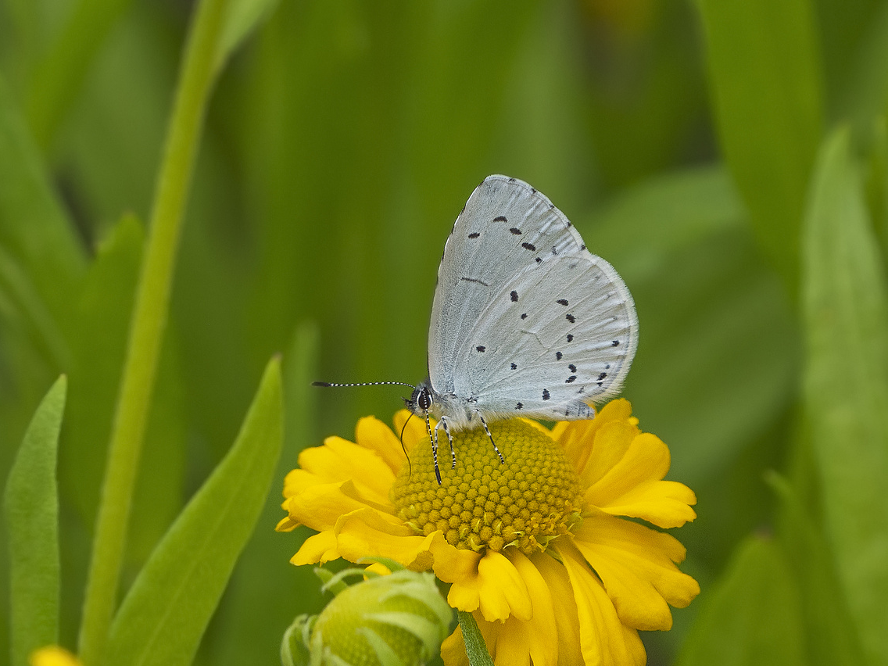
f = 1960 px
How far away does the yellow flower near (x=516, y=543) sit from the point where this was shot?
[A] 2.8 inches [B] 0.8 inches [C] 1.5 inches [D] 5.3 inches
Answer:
D
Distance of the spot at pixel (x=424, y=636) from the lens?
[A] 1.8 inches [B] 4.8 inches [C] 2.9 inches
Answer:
B
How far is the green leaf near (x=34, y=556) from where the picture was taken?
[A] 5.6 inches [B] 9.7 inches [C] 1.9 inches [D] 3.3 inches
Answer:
A
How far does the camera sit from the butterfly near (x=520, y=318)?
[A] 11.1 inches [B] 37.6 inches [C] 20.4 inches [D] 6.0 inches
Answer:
D
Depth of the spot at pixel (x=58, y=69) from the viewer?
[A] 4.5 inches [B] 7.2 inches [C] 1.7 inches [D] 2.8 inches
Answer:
B
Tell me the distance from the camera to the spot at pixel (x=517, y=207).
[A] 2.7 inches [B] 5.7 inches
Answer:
B
